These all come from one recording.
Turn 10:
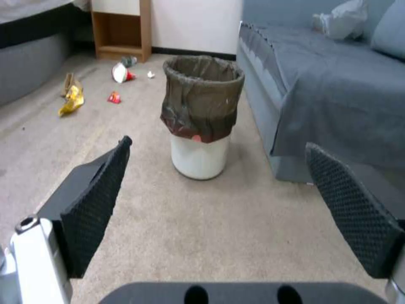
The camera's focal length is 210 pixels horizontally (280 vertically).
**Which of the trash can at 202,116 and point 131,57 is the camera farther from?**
point 131,57

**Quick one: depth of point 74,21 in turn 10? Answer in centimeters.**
139.7

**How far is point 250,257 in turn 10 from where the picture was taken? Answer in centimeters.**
46.3

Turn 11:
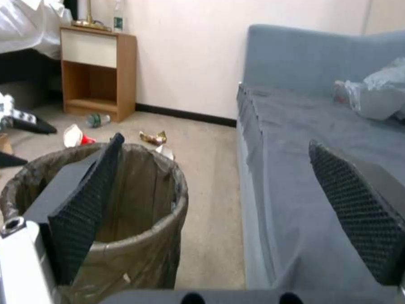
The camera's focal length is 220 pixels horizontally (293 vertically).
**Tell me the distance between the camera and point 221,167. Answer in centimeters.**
108.2

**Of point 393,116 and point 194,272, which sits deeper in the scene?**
point 393,116

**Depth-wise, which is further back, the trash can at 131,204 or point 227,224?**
point 227,224

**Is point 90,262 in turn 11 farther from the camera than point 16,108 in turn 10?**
no

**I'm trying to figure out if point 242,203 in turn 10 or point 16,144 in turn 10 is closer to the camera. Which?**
point 242,203 in turn 10

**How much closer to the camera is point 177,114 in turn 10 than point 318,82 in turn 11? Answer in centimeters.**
74.9

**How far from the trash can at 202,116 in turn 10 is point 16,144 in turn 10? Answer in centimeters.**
69.3

